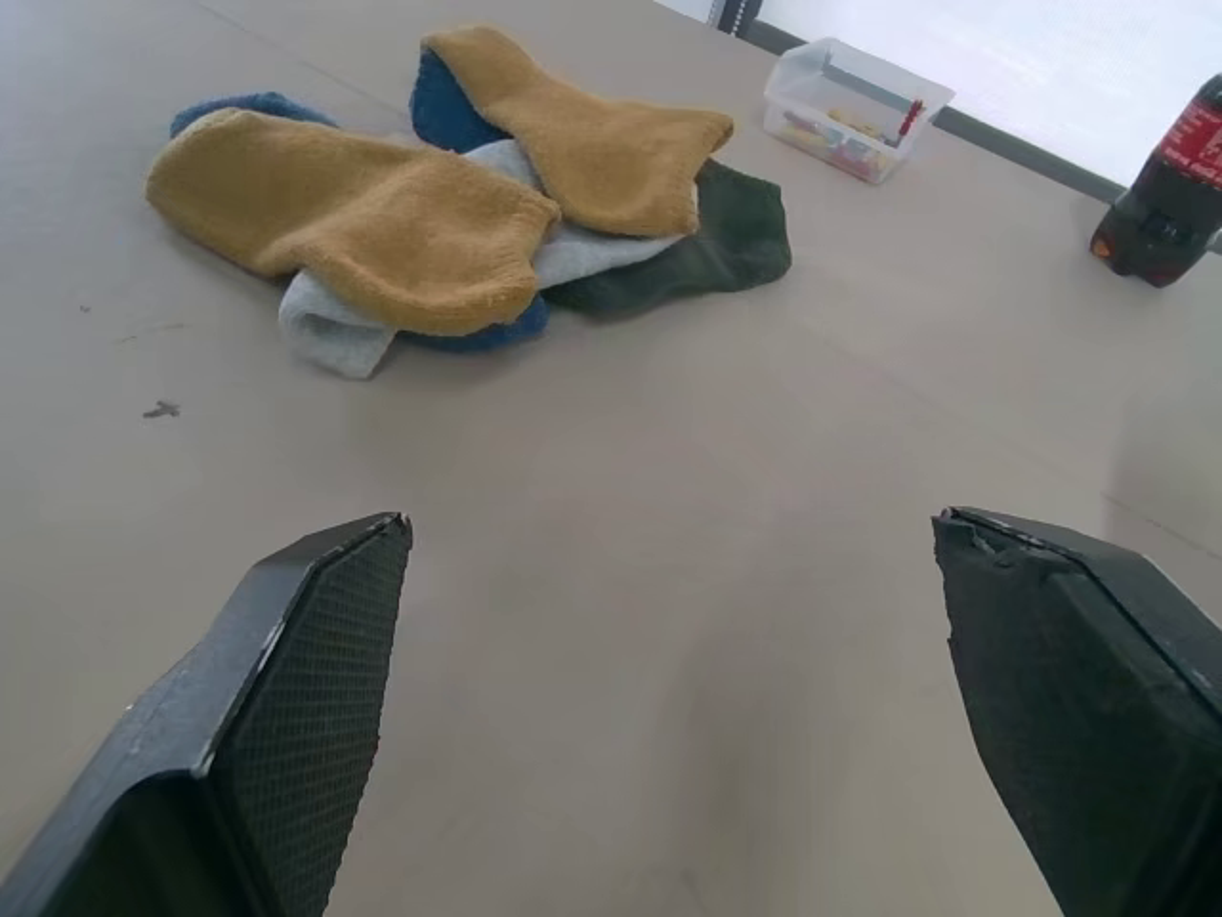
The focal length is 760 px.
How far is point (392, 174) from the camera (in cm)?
26.6
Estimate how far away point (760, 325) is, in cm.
32.6
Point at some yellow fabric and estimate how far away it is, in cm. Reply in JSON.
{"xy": [426, 239], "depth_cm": 24.4}
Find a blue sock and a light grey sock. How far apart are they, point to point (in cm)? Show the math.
Blue sock: at (447, 123), depth ≈ 33.9 cm
Light grey sock: at (325, 329), depth ≈ 23.9 cm
Offset in the image plane ≈ 11.2 cm
Depth offset = 33.9 − 23.9 = 10.0 cm
Total distance = √(offset in the image plane² + depth offset²) = √(11.2² + 10.0²) = 15.0 cm
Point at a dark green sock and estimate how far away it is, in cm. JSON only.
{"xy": [739, 247], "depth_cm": 34.7}
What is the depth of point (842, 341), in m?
0.33
